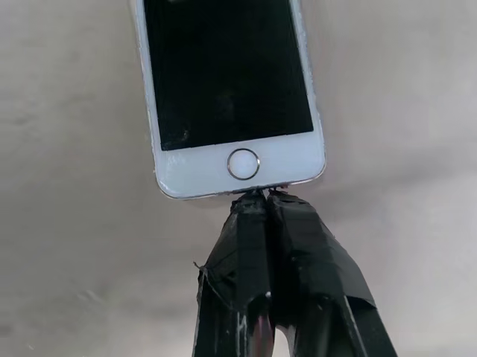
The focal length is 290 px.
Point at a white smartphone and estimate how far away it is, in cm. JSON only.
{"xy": [234, 117], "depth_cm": 9.2}
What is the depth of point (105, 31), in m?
0.108
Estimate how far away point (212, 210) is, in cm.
11.2
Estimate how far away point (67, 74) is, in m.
0.110
